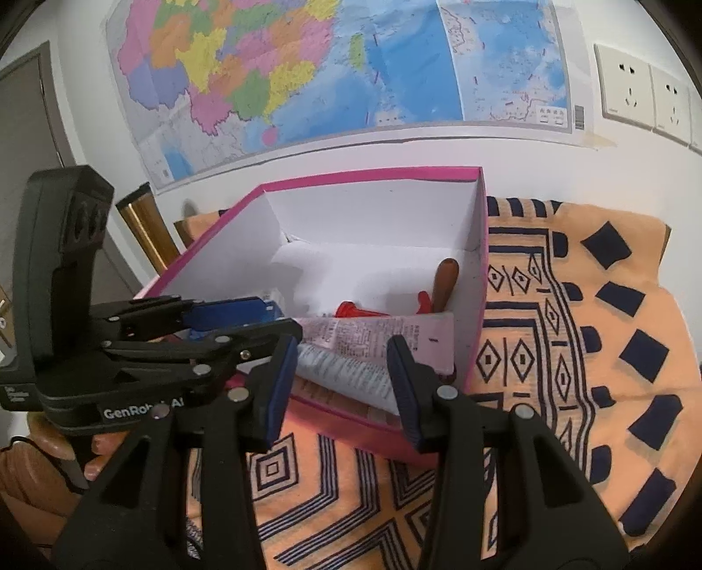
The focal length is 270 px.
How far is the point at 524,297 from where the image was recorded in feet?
0.748

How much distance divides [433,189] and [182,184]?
0.567m

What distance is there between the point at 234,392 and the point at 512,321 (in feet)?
0.783

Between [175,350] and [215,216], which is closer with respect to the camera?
[175,350]

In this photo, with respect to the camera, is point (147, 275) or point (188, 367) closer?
point (188, 367)

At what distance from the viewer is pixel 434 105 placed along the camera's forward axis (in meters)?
0.243

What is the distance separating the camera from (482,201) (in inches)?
7.72

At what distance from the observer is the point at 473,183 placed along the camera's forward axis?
0.230 metres

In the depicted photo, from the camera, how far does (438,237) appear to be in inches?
11.66

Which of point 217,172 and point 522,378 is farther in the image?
point 217,172

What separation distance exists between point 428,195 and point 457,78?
14.0 centimetres

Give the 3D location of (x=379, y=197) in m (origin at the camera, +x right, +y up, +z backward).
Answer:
(0.044, 0.088, -0.295)

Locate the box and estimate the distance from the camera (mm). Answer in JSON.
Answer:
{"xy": [373, 175], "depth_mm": 277}

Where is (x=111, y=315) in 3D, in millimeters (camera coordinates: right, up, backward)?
(-140, -25, -120)

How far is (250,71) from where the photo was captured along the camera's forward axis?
0.294m

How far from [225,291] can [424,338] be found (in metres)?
0.254

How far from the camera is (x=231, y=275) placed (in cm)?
33.3

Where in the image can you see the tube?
(347,373)

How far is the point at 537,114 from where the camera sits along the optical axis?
190 mm
